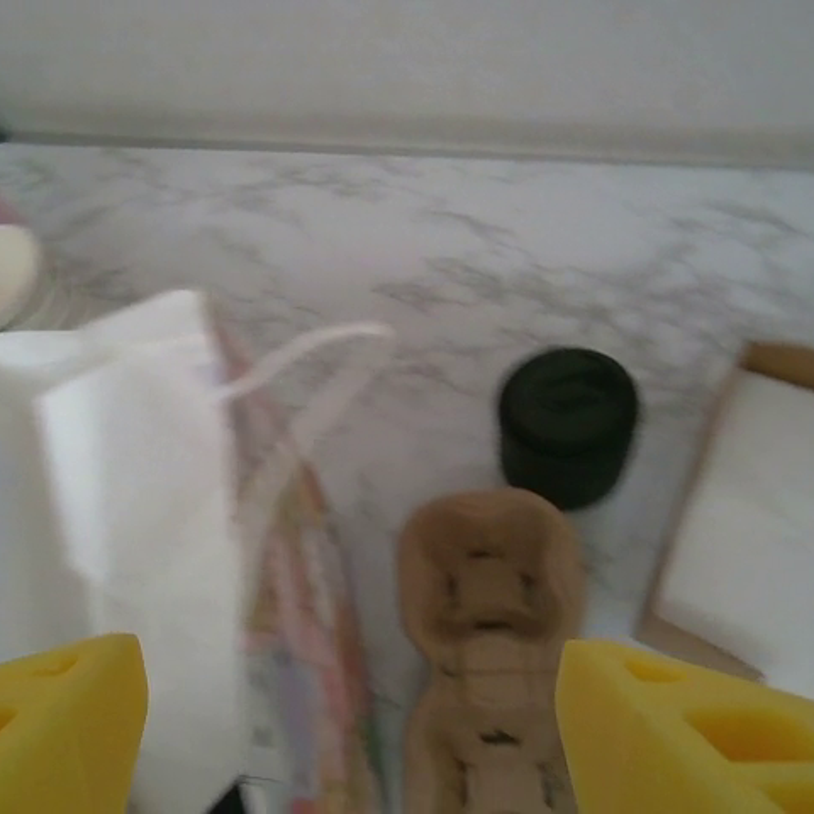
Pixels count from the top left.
### Relative to where the hand is now, is the squat black cylinder left or right?
right

### Camera view: the brown cardboard cup carrier left or right of the gripper?
right

### Report the depth value at the squat black cylinder.
0.400 metres

